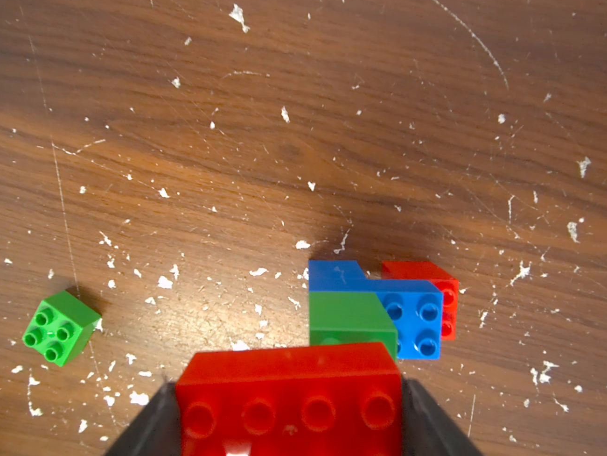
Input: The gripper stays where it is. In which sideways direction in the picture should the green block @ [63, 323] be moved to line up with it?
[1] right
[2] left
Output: [1]
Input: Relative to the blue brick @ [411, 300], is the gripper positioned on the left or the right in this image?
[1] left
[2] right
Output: [1]
